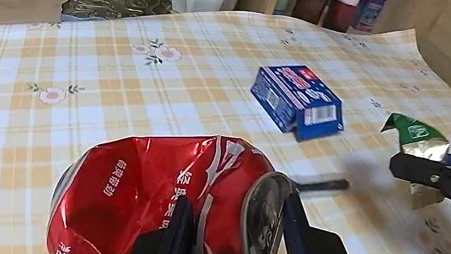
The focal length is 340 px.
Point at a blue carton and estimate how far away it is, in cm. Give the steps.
Pixel: (292, 95)
Edges: (265, 66), (328, 134)
Size in the image = sqrt((328 - 265)^2 + (134 - 66)^2) = 93 px
True size: about 11.4 cm
Depth = focal length * true size / size in the image = 340 * 11.4 / 93 = 41.7 cm
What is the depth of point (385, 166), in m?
0.405
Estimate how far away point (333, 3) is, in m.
0.746
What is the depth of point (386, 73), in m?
0.645
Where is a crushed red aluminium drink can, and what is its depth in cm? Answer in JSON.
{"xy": [122, 190], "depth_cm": 12.8}
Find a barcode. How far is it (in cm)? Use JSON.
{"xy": [314, 115], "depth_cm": 39.1}
